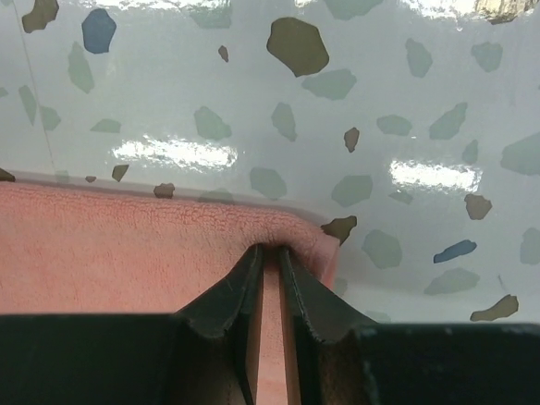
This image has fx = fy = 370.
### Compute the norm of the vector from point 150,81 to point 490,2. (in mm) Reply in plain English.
Point 490,2 lies at a distance from point 150,81 of about 112 millimeters.

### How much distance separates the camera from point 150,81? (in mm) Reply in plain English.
The distance from the camera to point 150,81 comes out to 133 millimeters.

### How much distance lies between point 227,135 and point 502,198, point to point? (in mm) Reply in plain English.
Taking depth into account, point 227,135 and point 502,198 are 101 millimeters apart.

